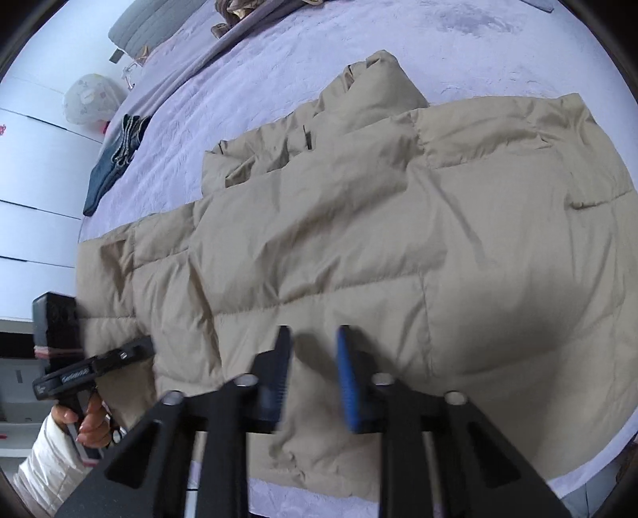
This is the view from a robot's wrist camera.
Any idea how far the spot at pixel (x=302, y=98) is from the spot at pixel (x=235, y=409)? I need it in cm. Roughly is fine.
32 centimetres.
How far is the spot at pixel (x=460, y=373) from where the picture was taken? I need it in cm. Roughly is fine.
9 centimetres.
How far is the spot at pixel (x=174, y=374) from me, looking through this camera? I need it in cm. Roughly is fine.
18 centimetres.
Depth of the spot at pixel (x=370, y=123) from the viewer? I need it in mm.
136 millimetres.
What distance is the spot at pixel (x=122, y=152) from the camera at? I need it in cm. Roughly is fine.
49 centimetres.
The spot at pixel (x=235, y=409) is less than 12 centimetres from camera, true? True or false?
True.
